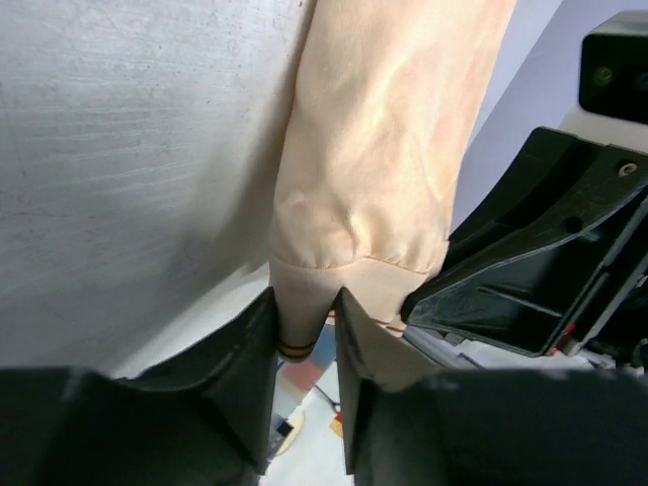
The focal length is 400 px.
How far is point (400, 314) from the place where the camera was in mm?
163

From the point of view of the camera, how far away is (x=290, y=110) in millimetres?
117

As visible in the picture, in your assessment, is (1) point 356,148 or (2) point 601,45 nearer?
(1) point 356,148

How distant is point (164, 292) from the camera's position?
0.119 metres

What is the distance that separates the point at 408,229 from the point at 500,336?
0.314 ft

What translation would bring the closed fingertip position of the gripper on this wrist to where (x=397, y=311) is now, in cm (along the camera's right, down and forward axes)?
(3.5, 0.9, 1.2)

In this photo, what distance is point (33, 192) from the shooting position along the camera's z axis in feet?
0.212

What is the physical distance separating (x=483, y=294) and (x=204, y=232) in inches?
4.88

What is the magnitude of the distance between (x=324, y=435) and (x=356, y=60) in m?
2.874

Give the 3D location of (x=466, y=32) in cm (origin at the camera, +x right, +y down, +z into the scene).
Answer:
(4.0, -5.9, 10.8)

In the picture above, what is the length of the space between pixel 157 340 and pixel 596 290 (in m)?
0.193

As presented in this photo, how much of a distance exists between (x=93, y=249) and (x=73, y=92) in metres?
0.035

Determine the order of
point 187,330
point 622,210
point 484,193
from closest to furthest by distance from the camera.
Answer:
point 187,330 → point 622,210 → point 484,193

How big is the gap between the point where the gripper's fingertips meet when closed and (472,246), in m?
0.080

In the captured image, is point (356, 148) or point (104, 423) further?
point (356, 148)

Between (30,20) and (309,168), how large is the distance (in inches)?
2.74

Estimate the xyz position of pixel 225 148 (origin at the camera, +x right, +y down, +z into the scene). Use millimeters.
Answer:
(-25, -25, 102)

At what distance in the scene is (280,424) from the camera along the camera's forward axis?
0.832 metres

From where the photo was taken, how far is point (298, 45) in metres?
0.101

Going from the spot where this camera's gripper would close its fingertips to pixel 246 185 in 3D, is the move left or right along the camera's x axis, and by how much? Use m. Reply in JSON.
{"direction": "left", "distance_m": 0.018}

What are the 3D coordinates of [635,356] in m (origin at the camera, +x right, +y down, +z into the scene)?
(0.204, 0.071, 0.256)

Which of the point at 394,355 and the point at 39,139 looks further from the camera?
the point at 394,355

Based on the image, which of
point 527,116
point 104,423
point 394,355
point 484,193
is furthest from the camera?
point 484,193

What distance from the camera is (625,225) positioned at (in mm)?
170

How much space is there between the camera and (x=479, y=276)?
0.555ft

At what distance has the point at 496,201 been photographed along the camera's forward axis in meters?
0.191

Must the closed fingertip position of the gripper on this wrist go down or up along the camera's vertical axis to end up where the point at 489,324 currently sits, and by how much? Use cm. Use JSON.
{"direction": "down", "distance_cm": 1.9}
